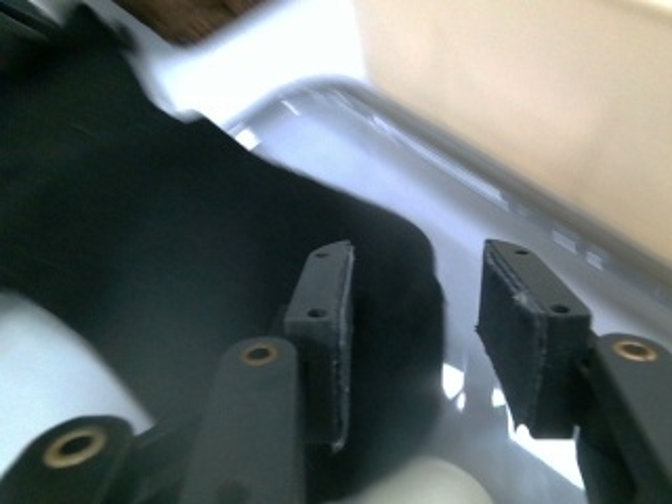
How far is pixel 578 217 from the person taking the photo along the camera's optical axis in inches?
5.61

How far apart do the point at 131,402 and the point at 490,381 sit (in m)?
0.10

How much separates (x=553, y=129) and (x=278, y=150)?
0.10 metres

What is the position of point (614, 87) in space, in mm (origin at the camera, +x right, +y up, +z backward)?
(67, 40, -104)

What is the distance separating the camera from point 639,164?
0.373 feet

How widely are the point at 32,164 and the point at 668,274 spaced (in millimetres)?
230

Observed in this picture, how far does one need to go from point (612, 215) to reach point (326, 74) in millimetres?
131

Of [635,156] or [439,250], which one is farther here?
[439,250]

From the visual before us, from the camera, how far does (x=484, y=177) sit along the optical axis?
158 millimetres

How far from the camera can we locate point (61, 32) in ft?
0.73

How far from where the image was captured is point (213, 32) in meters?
0.23

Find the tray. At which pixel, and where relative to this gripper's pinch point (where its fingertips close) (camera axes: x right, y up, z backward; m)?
(433,135), offset (0.018, 0.053, -0.059)

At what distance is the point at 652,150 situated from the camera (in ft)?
0.35

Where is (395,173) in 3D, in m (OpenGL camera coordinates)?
(0.022, 0.029, -0.167)

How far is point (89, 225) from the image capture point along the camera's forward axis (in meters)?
0.17

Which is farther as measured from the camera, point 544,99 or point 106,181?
point 106,181

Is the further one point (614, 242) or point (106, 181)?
point (106, 181)

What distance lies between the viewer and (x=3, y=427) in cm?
14.2
